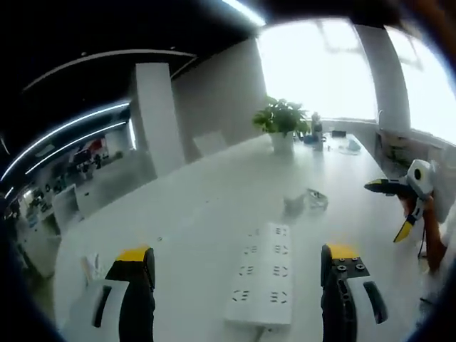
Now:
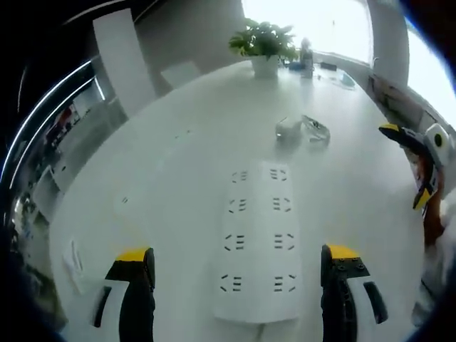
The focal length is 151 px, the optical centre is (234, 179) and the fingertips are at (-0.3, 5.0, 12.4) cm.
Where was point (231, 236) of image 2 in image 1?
[244, 267]
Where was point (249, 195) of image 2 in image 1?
[258, 243]
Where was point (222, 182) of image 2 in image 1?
[239, 236]
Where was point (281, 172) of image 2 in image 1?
[283, 230]
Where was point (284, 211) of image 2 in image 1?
[282, 253]
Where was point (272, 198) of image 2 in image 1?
[275, 245]
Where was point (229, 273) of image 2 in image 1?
[240, 289]
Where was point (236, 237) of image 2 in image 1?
[248, 267]
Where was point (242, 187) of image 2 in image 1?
[255, 239]
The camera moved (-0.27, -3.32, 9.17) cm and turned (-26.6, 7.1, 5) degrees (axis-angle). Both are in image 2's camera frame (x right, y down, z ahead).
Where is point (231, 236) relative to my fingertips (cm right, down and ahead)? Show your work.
Match in image 1: (244, 267)
Lens distortion: too large to triangulate
Depth by eye: about 15.5 cm
Right of the camera: about -0.3 cm
Down from the camera: about 6.1 cm
From the fingertips = (right, down, depth) - fingertips = (-0.3, 6.1, 15.5) - (-0.3, 5.0, 12.4) = (0.0, 1.1, 3.1) cm
Between the fingers? no
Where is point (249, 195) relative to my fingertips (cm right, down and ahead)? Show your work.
Match in image 1: (258, 243)
Lens distortion: too large to triangulate
Depth by eye: about 18.2 cm
Right of the camera = (x - centre x) * depth / focal length = (249 - 234) * 18.2 / 151 = 1.8 cm
Down from the camera = (y - centre y) * depth / focal length = (195 - 179) * 18.2 / 151 = 1.9 cm
From the fingertips = (right, down, depth) - fingertips = (1.8, 1.9, 18.2) - (-0.3, 5.0, 12.4) = (2.1, -3.1, 5.8) cm
Between the fingers? no
